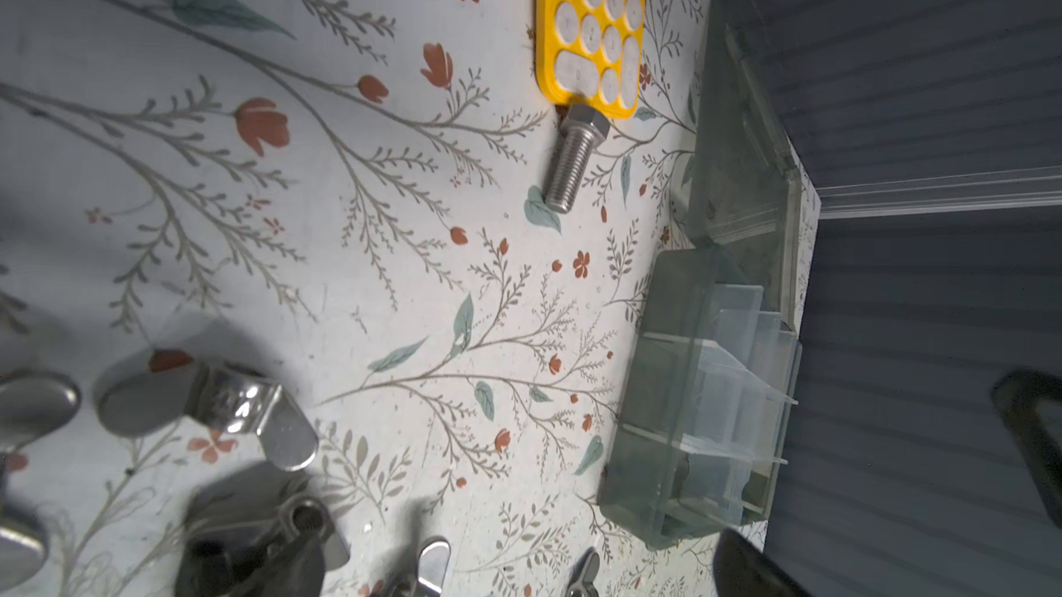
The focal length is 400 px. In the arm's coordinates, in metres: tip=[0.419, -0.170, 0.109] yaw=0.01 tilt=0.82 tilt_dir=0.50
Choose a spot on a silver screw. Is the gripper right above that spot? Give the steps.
Silver screw: at (585, 127)
Where the gripper would land: (358, 444)
Gap right in the picture ≈ 0.113 m
Gap up in the picture ≈ 0.135 m
Picture right, in the arm's axes = (cos(yaw), sin(yaw)) = (cos(0.01), sin(0.01)) = (1.000, 0.010)
Picture up, in the arm's axes = (-sin(yaw), cos(yaw)) = (-0.010, 1.000)
Move = gap right × picture right + gap up × picture up = 0.113 × (1.000, 0.010) + 0.135 × (-0.010, 1.000) = (0.112, 0.136) m
New position = tip + move = (0.419, -0.170) + (0.112, 0.136) = (0.531, -0.034) m
Length of the move = √(0.112² + 0.136²) = 0.176 m
Lined up (within 0.02 m)? 0.176 ≥ 0.02, so no
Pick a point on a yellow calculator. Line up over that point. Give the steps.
Yellow calculator: at (589, 10)
Where the gripper would land: (358, 444)
Gap right in the picture ≈ 0.122 m
Gap up in the picture ≈ 0.193 m
Picture right, in the arm's axes = (cos(yaw), sin(yaw)) = (cos(0.01), sin(0.01)) = (1.000, 0.010)
Picture up, in the arm's axes = (-sin(yaw), cos(yaw)) = (-0.010, 1.000)
Move = gap right × picture right + gap up × picture up = 0.122 × (1.000, 0.010) + 0.193 × (-0.010, 1.000) = (0.120, 0.194) m
New position = tip + move = (0.419, -0.170) + (0.120, 0.194) = (0.539, 0.024) m
Length of the move = √(0.120² + 0.194²) = 0.228 m
Lined up already (within 0.02 m)? 0.228 ≥ 0.02, so no
